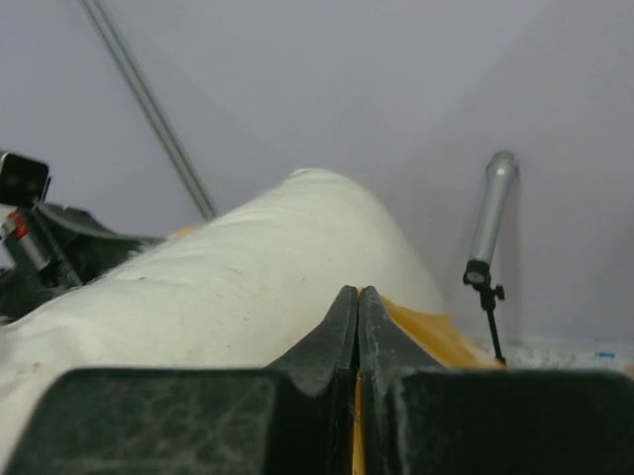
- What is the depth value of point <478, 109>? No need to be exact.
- 64 cm
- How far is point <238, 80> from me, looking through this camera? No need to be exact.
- 82 cm
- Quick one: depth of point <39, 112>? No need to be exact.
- 81 cm
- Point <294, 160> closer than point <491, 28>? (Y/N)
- N
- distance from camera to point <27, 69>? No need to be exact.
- 79 cm
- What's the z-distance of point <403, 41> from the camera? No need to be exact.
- 64 cm
